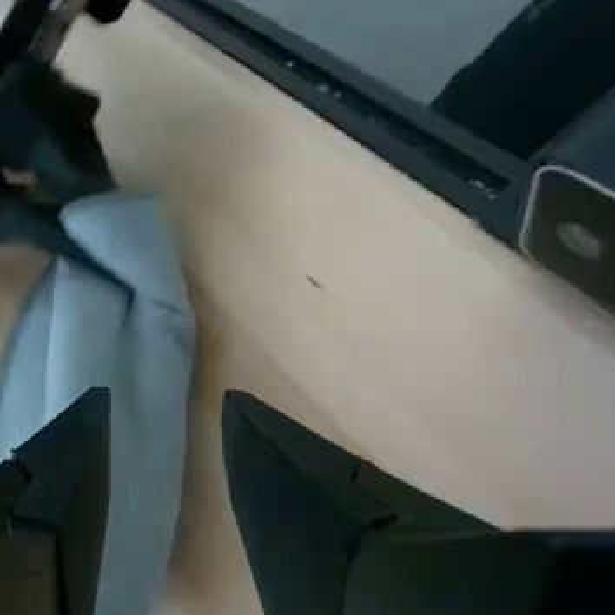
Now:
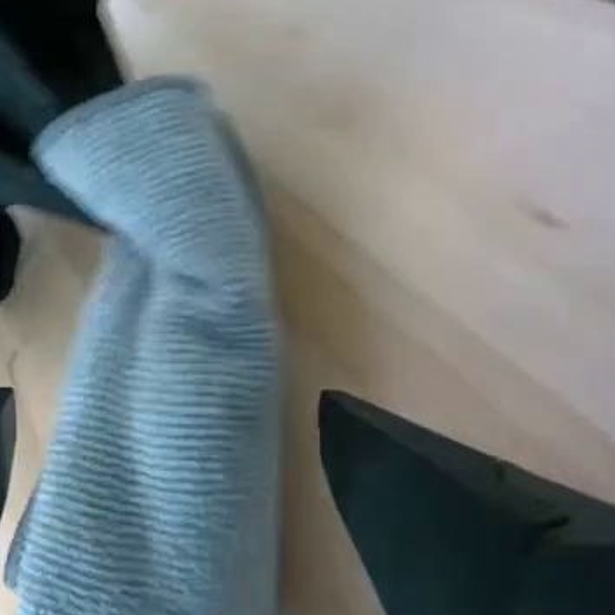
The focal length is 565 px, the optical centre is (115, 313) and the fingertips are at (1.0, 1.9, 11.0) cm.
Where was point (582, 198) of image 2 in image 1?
[339, 274]
